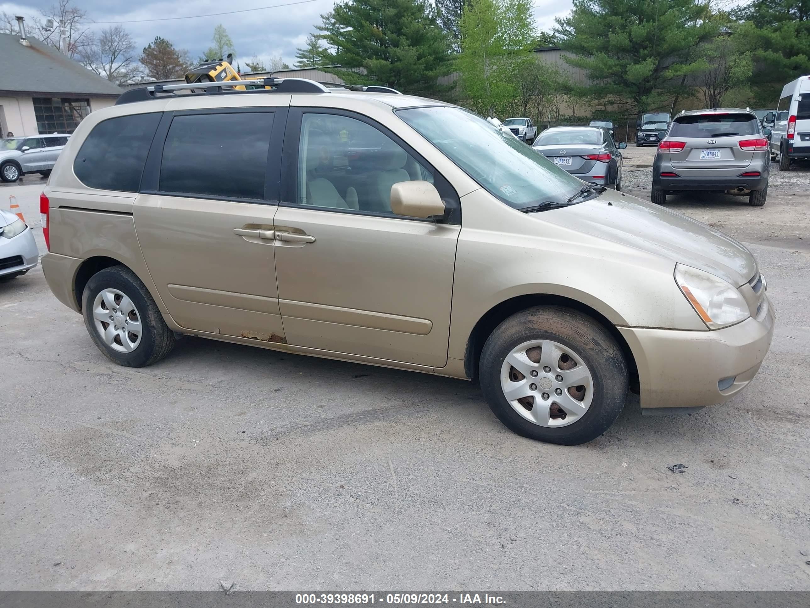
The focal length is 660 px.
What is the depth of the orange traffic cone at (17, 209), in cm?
868.0
